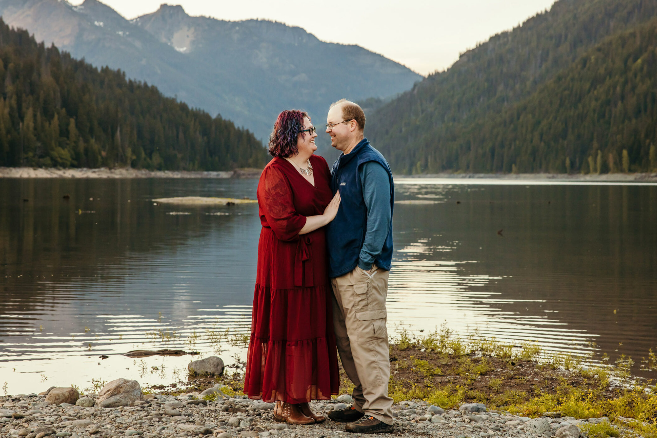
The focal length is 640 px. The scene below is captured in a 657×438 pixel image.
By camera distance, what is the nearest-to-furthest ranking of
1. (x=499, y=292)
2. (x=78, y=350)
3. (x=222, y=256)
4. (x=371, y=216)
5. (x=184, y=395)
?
(x=371, y=216) < (x=184, y=395) < (x=78, y=350) < (x=499, y=292) < (x=222, y=256)

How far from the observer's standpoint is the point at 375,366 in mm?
6546

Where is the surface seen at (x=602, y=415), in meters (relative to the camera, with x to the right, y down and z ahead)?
(3.30, 2.37, 7.60)

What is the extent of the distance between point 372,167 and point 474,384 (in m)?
4.63

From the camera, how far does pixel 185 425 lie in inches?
261

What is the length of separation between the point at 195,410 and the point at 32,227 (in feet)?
105

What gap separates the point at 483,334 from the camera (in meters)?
13.3

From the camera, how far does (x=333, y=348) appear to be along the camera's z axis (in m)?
6.86

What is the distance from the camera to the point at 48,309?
15.6 meters

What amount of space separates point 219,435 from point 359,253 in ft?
7.35

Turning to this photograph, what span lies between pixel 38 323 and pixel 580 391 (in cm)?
1111

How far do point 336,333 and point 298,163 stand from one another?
73.7 inches

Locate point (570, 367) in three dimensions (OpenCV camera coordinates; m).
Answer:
(4.02, 2.48, 10.50)

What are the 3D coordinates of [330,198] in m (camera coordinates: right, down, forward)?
(0.02, -0.22, 6.86)

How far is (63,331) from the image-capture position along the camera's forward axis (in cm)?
1335

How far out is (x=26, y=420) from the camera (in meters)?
6.68

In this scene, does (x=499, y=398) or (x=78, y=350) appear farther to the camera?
(x=78, y=350)

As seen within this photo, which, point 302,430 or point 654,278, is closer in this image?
point 302,430

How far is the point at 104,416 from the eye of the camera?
7.00m

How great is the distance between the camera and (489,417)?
7202mm

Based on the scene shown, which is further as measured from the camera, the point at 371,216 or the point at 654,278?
the point at 654,278

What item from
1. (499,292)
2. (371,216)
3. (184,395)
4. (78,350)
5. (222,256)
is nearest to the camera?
(371,216)

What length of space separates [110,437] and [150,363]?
501 cm
